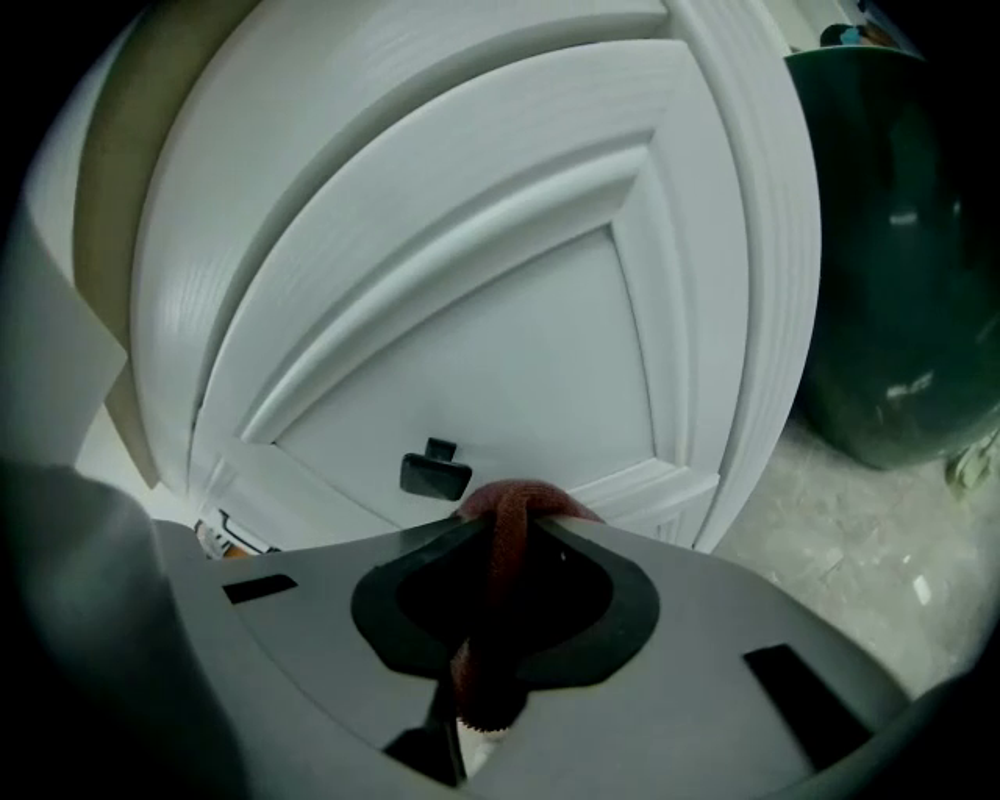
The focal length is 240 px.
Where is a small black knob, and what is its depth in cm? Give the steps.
Pixel: (433, 469)
Endpoints: (402, 461), (470, 475)
Apparent span = √((470 − 402)² + (475 − 461)²) = 69 px
True span ≈ 3.3 cm
Depth = focal length × true span / apparent span = 240 × 3.3 / 69 = 11.5 cm
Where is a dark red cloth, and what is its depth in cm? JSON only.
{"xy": [497, 602], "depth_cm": 8.2}
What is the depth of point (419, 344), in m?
0.075
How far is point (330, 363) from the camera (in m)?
0.073
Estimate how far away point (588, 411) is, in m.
0.093
